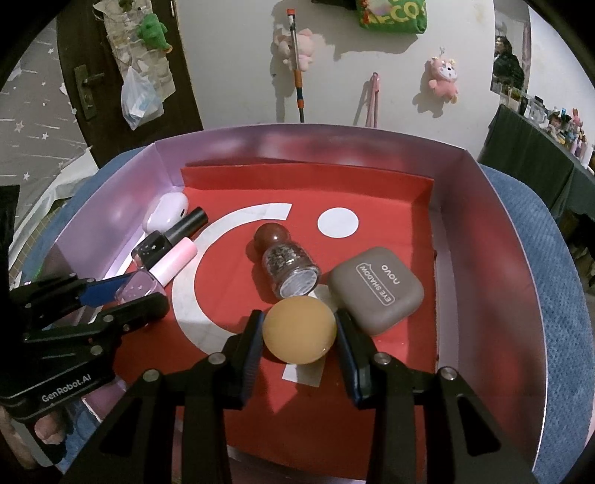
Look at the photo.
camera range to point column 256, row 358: 9.3 centimetres
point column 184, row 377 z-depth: 6.9 centimetres
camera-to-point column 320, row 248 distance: 16.5 centimetres
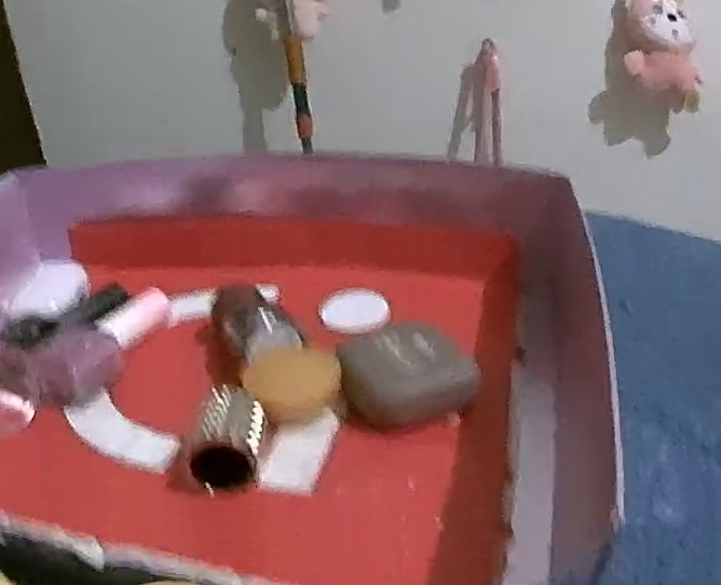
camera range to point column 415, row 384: 23.8 centimetres
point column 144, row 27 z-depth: 138.5 centimetres
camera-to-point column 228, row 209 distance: 35.2 centimetres
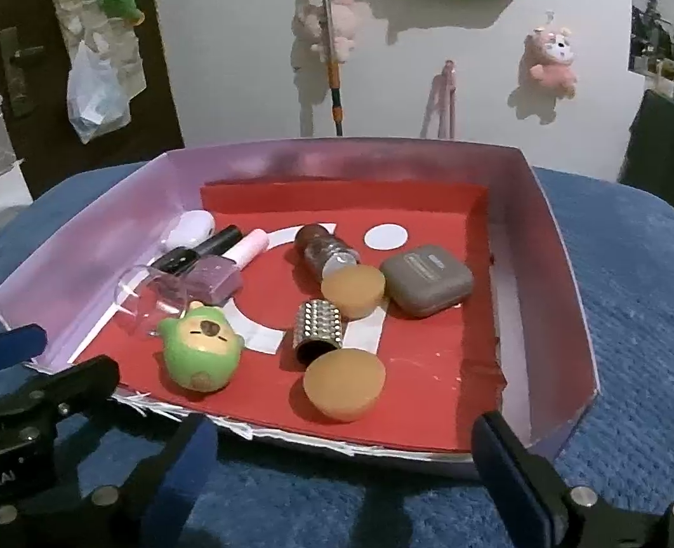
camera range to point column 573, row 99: 112.6 centimetres
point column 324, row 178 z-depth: 31.7 centimetres
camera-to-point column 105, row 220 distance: 27.8 centimetres
